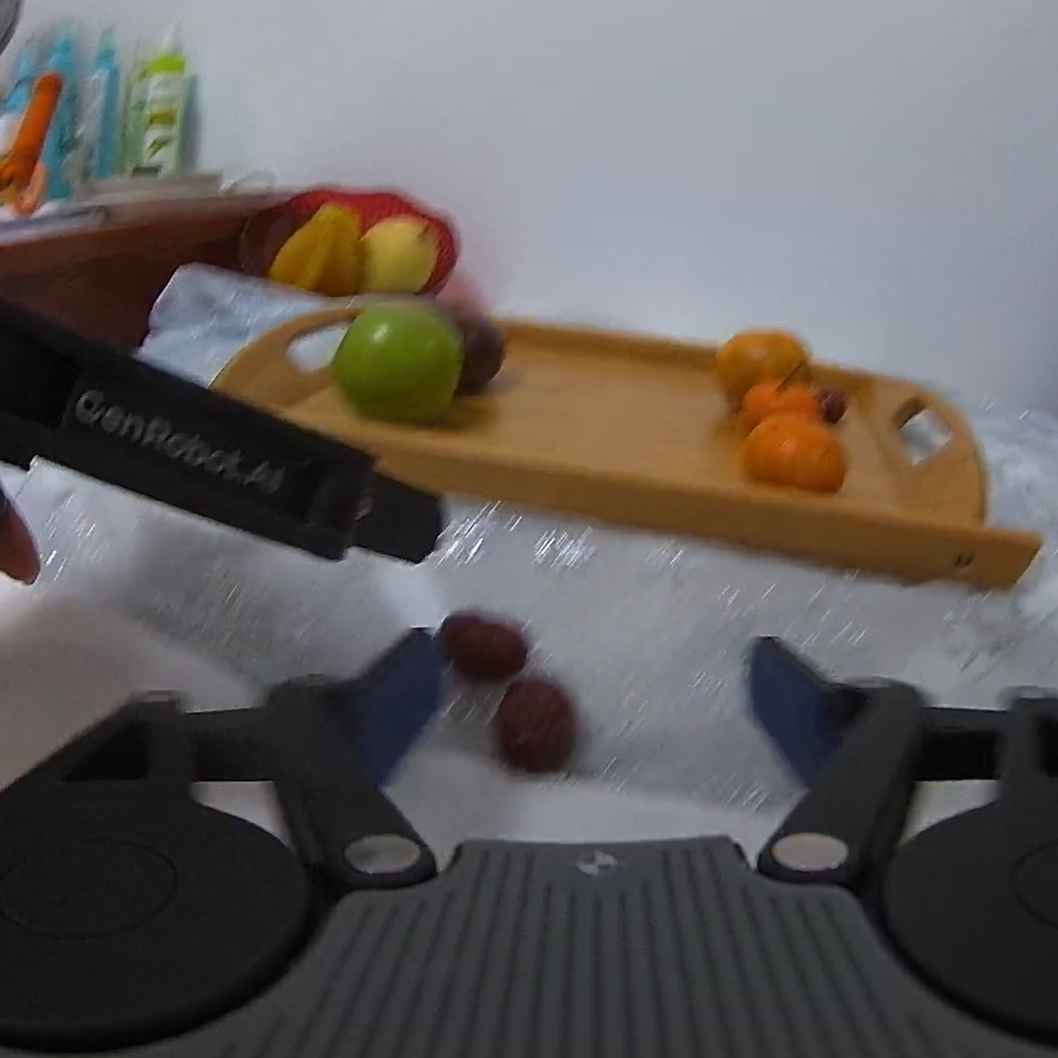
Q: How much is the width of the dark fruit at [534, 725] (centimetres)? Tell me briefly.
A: A grasp on the dark fruit at [534, 725] requires a jaw opening of about 2.0 cm.
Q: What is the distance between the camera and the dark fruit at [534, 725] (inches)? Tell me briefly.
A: The dark fruit at [534, 725] appears at a camera distance of 6.4 in.
